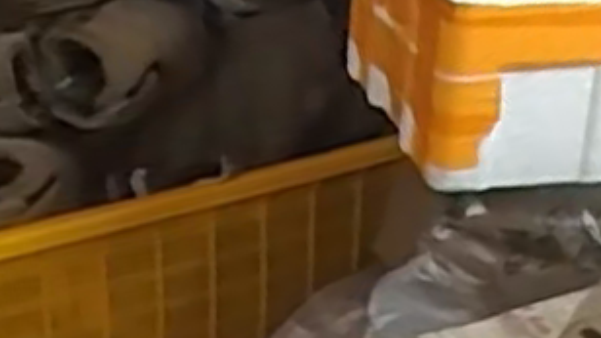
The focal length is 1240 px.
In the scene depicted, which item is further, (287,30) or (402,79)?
(287,30)

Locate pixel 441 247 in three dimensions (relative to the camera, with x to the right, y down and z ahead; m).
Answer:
(0.123, 0.068, 1.079)

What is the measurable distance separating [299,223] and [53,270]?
30.3 cm

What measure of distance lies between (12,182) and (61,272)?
0.14 m

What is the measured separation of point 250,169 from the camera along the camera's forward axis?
1422mm

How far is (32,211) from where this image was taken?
1.29m

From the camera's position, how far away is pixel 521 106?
3.089 feet

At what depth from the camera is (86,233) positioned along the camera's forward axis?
52.54 inches

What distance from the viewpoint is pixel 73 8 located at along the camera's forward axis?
1.25 metres

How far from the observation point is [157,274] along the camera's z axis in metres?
1.44

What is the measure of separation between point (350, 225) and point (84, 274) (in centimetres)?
33.6

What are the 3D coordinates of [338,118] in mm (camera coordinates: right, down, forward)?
(44, -59, 1438)

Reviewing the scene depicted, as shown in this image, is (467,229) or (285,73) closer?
(467,229)

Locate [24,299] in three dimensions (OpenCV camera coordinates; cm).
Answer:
(-29.4, 13.9, 136.3)

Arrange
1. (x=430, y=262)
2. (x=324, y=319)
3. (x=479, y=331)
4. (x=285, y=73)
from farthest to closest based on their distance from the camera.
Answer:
(x=285, y=73) → (x=324, y=319) → (x=430, y=262) → (x=479, y=331)

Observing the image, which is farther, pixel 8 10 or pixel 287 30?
pixel 287 30

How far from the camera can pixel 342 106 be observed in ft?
4.67

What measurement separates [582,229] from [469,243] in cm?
9.9

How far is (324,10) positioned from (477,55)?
52.8cm

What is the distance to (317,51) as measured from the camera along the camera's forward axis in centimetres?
141.4

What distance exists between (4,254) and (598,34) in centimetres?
66.7

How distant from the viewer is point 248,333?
158.6 cm

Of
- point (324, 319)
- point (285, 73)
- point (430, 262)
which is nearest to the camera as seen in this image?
point (430, 262)
